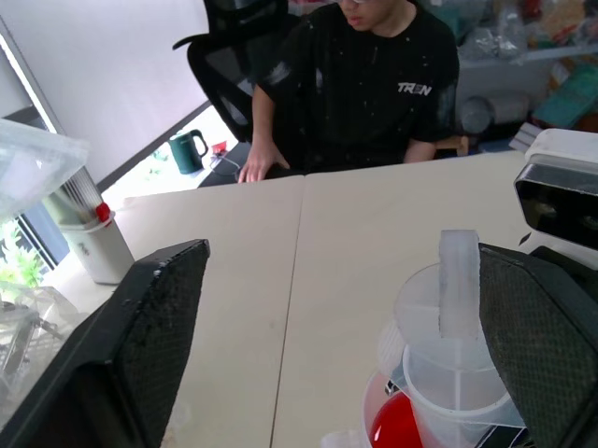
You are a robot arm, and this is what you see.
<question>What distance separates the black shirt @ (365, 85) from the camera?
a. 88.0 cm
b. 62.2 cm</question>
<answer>a.</answer>
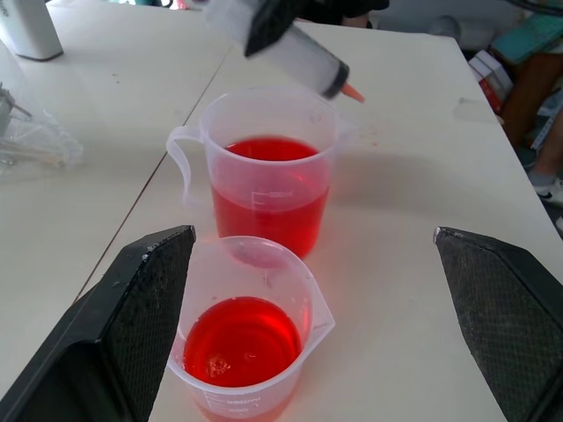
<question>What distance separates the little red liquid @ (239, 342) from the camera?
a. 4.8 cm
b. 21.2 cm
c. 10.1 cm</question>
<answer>b.</answer>
